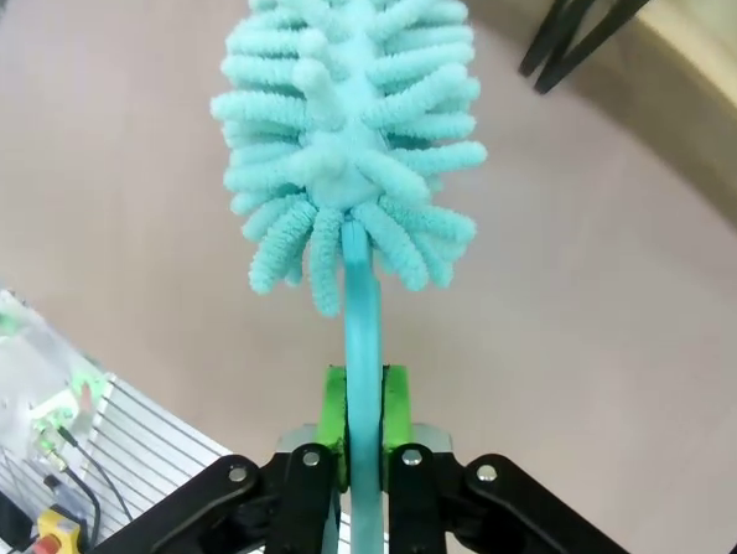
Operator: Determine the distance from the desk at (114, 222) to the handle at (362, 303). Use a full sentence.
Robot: From the desk at (114, 222) to the handle at (362, 303) it is 362 mm.
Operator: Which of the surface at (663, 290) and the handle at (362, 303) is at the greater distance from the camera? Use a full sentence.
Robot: Comparing how far the surface at (663, 290) and the handle at (362, 303) are from the camera, the farther is the surface at (663, 290).
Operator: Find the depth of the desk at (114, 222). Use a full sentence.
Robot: From the lens, the desk at (114, 222) is about 376 mm away.
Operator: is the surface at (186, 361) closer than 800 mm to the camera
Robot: Yes.
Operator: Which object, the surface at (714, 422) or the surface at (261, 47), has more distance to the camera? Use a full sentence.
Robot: Comparing the surface at (261, 47) and the surface at (714, 422), the more distant object is the surface at (714, 422).
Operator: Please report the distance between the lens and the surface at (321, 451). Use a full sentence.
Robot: The distance between the lens and the surface at (321, 451) is 103 mm.
